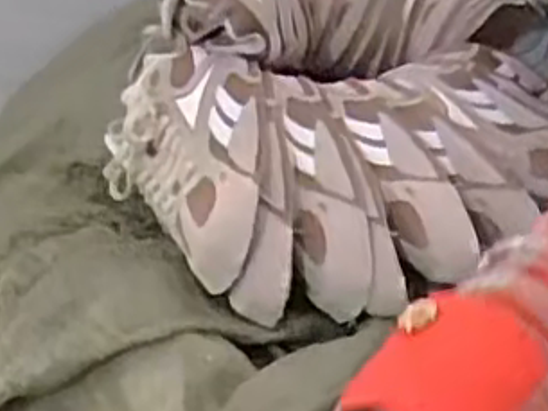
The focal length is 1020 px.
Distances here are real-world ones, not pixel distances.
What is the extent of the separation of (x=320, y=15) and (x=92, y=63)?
0.239 metres

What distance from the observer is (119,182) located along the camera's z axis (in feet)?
2.905

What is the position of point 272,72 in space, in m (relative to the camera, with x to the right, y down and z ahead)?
(-0.001, -0.114, 0.872)

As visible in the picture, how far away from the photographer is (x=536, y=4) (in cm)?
102.1

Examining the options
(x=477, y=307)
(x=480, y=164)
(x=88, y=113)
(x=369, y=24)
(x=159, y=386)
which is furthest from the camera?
(x=88, y=113)

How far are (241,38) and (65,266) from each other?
9.42 inches

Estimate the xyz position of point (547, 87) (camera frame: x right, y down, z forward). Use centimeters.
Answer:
(27.5, -11.9, 100.7)

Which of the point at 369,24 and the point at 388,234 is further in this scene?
the point at 369,24

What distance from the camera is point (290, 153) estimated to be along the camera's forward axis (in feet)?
2.636

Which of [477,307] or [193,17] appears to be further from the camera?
[193,17]

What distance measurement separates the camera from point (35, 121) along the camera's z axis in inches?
46.71

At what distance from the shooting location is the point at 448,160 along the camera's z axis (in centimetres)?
81.9

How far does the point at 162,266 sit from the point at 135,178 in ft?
0.252

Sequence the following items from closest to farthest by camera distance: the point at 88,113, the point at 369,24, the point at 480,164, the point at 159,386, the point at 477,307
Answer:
the point at 477,307
the point at 159,386
the point at 480,164
the point at 369,24
the point at 88,113

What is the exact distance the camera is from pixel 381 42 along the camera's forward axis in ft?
3.196

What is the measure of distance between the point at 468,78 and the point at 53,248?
396 mm

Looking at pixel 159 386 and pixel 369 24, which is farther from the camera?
pixel 369 24

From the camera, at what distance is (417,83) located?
87.6cm

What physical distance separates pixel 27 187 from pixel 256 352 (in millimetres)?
333

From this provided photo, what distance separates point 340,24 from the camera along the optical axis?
954 mm

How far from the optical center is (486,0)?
3.204 ft

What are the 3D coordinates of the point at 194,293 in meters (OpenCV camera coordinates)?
(-0.062, 0.069, 0.817)

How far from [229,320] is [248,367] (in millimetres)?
40
